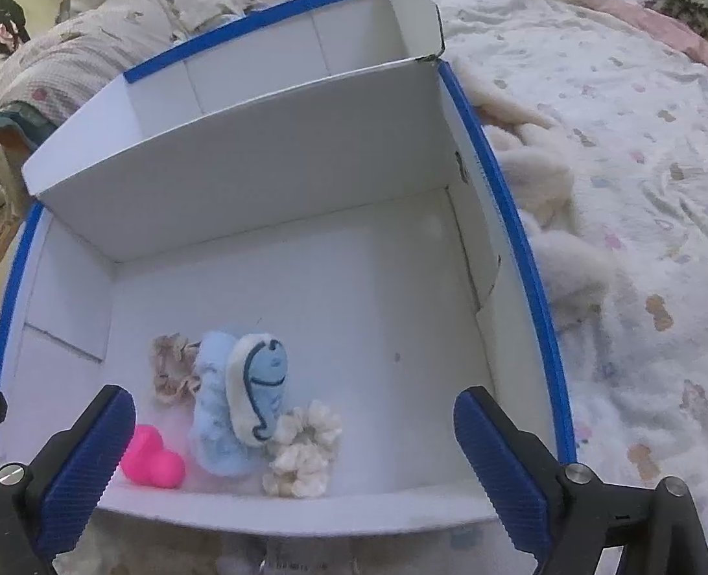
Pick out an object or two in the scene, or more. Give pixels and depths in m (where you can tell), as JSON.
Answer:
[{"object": "cream ruffled scrunchie", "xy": [303, 450], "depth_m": 0.222}, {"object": "pale patterned quilt", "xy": [688, 232]}]

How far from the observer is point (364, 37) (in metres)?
0.380

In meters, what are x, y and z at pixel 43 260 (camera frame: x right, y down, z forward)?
(-0.252, -0.022, 0.254)

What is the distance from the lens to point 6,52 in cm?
172.5

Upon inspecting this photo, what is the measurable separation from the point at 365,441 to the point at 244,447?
0.075 metres

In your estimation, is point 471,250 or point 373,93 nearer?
point 373,93

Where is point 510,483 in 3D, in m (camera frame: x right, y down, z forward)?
(0.037, 0.045, 0.079)

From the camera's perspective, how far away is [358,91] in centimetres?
22.3

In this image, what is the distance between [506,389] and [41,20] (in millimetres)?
3946

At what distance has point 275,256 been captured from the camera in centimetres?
31.6

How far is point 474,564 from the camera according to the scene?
0.185 m

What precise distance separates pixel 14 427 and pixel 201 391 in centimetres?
15.5

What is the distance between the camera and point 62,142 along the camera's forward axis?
0.291 meters

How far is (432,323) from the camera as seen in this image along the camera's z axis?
0.266 metres

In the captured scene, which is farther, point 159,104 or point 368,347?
point 159,104

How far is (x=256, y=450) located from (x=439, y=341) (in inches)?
5.35

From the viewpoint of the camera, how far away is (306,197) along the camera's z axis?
0.304 meters
